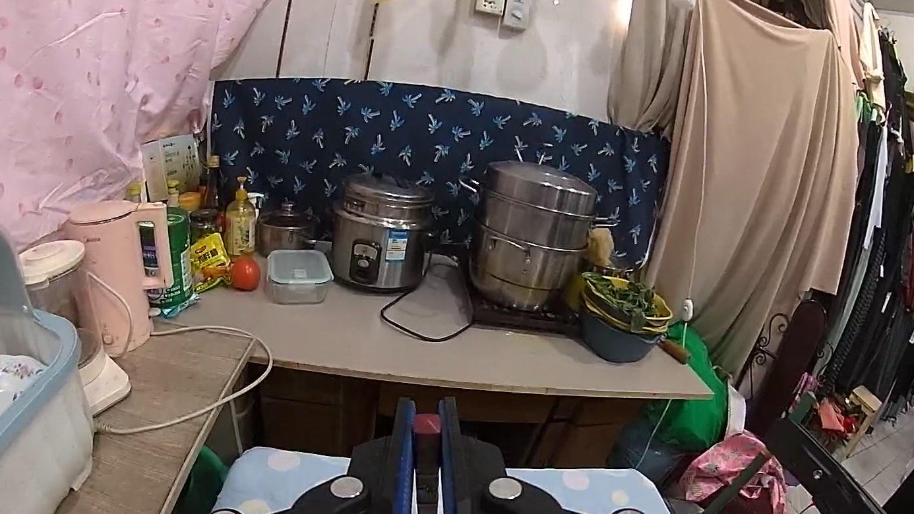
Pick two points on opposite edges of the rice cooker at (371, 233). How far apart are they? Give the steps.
True size ~ 23.0 cm
Edges: (333, 229), (427, 239)
Size in the image = sqrt((427 - 333)**2 + (239 - 229)**2) = 95 px
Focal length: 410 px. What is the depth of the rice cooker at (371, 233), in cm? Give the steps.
Depth = focal length * true size / size in the image = 410 * 23.0 / 95 = 99.3 cm
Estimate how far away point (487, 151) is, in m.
1.118
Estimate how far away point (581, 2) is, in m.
1.008
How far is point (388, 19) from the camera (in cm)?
102.4
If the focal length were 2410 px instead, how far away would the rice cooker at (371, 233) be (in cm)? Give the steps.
Depth = focal length * true size / size in the image = 2410 * 23.0 / 95 = 583.5 cm
